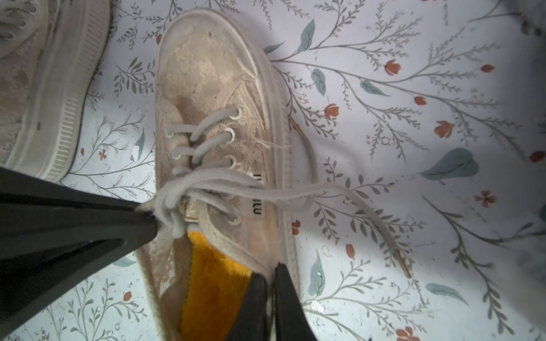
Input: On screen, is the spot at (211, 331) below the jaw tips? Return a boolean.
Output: True.
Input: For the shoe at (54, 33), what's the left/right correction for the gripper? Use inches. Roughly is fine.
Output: Estimate: 9 in to the left.
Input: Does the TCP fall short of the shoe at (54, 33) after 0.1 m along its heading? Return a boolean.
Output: true
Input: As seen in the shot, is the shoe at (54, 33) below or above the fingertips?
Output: The shoe at (54, 33) appears above the fingertips in the shot.
